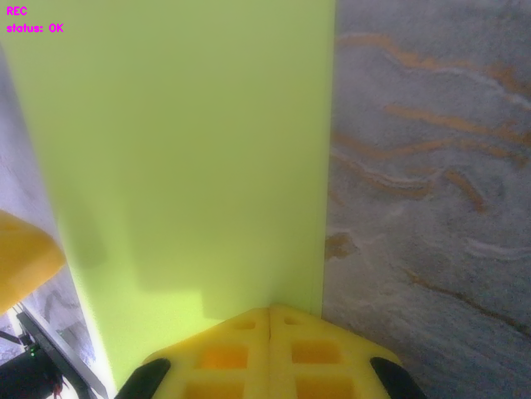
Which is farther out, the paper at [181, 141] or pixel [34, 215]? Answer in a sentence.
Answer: From the camera's viewpoint, the farther of the paper at [181, 141] and pixel [34, 215] is pixel [34, 215].
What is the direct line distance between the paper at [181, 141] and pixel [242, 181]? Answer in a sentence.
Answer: As the crow flies, the paper at [181, 141] to pixel [242, 181] is 0.021 m.
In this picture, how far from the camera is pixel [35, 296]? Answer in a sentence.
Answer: The distance between the camera and pixel [35, 296] comes out to 0.346 m.
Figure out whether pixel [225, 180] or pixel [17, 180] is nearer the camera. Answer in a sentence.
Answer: In the depth comparison of pixel [17, 180] and pixel [225, 180], the closer one is pixel [225, 180].
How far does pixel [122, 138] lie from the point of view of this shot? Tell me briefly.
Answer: The depth of pixel [122, 138] is 0.104 m.
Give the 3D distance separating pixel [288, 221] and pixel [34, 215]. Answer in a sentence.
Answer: The direct distance between pixel [288, 221] and pixel [34, 215] works out to 0.237 m.
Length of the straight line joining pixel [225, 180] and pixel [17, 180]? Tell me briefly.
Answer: distance from pixel [225, 180] to pixel [17, 180] is roughly 0.226 m
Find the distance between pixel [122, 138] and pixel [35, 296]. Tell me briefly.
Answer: distance from pixel [122, 138] to pixel [35, 296] is roughly 0.338 m
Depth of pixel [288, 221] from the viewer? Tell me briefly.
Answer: The z-distance from the camera to pixel [288, 221] is 0.077 m.
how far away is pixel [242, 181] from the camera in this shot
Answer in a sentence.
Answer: As far as I can tell, pixel [242, 181] is 0.080 m from the camera.
